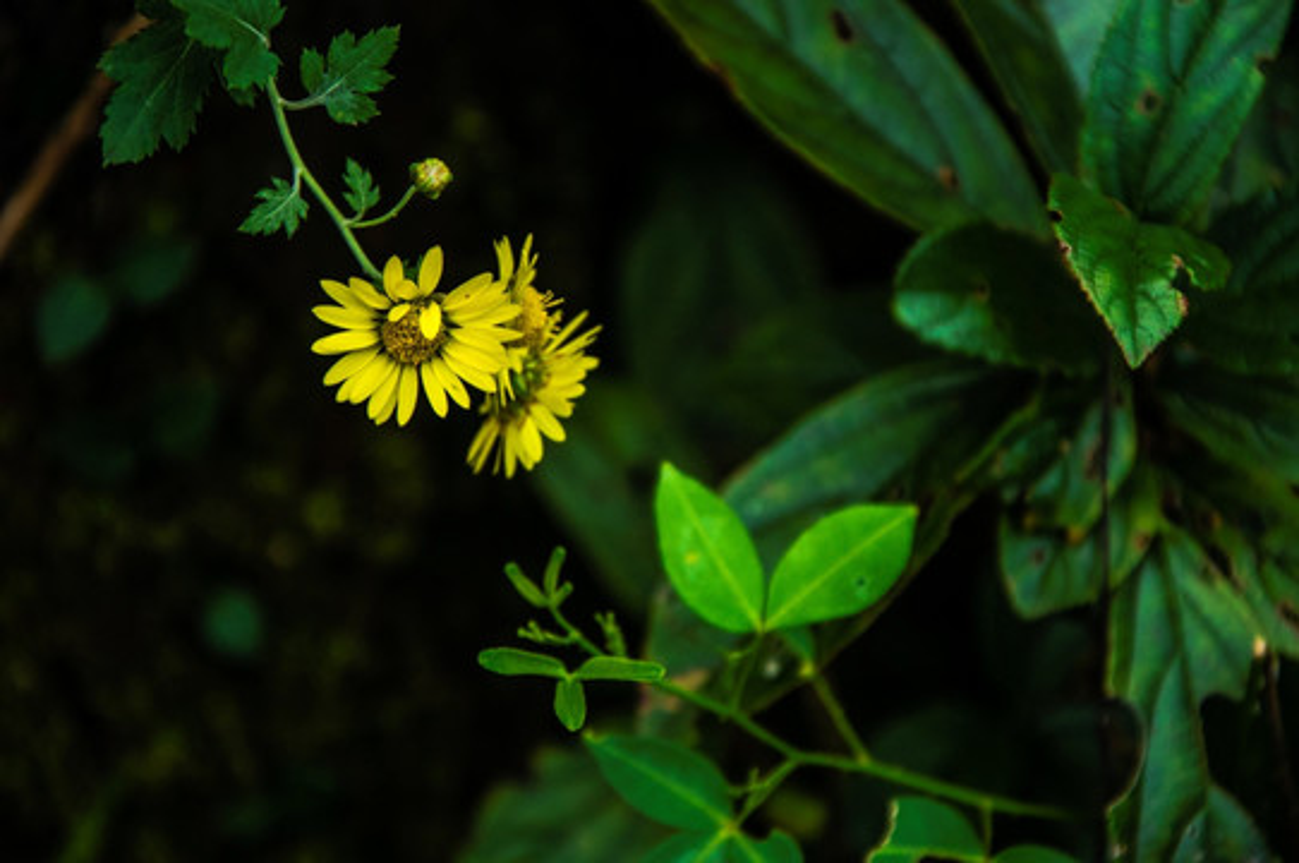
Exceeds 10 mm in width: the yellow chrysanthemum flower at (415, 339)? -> yes
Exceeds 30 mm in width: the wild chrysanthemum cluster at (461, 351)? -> yes
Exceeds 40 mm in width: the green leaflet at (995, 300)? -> no
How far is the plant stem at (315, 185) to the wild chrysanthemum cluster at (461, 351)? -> ~32 mm
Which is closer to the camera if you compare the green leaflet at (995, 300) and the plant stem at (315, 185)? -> the plant stem
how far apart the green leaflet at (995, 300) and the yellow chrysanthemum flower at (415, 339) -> ~124 mm
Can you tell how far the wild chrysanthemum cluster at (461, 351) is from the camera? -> ~289 mm
